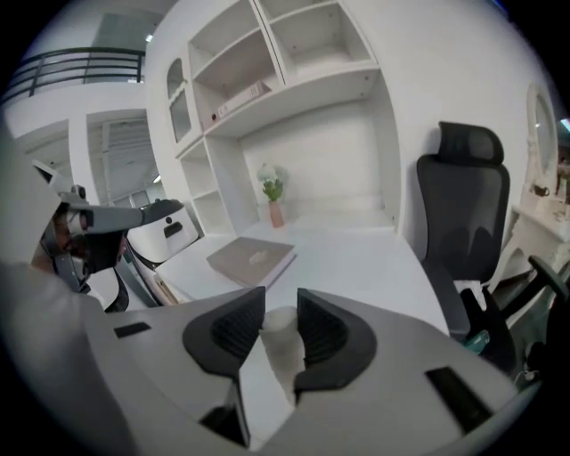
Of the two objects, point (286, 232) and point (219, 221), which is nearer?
point (286, 232)

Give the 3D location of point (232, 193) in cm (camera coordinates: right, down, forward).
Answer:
(-26.4, -15.7, 65.7)

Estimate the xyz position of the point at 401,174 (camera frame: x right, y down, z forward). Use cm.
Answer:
(34.1, -14.7, 30.7)

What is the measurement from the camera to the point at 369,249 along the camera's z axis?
35.6 cm

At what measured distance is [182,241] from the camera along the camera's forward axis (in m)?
0.931

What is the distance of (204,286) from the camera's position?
14.23 inches

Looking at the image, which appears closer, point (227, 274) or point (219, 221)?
point (227, 274)

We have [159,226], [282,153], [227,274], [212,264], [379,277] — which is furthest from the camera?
[159,226]

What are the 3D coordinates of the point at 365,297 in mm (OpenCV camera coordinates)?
(166, 151, 231)

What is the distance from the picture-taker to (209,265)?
0.464m

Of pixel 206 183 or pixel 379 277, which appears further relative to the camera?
pixel 206 183

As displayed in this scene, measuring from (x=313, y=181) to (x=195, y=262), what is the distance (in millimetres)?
667

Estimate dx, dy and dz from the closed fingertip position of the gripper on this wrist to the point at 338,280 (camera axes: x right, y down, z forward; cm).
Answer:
(13.5, 8.0, 18.3)

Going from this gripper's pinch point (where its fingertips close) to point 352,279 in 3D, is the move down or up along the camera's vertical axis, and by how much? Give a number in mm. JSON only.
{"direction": "down", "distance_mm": 76}

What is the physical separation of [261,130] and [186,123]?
387mm

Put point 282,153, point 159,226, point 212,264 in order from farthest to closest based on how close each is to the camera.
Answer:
point 159,226, point 282,153, point 212,264

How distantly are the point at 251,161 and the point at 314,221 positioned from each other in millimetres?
497

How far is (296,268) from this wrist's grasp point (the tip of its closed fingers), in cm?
27.1

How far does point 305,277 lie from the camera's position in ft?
1.073

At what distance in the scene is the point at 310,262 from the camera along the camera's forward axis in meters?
0.376

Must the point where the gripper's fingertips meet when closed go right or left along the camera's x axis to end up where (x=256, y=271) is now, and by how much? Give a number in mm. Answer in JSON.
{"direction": "left", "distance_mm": 66}

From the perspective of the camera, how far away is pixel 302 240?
1.640 ft

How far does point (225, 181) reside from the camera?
24.23 inches

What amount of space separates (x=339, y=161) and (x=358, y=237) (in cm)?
36.0

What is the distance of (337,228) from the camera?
19.52 inches

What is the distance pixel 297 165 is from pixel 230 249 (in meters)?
0.503

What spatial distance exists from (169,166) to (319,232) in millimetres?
1515
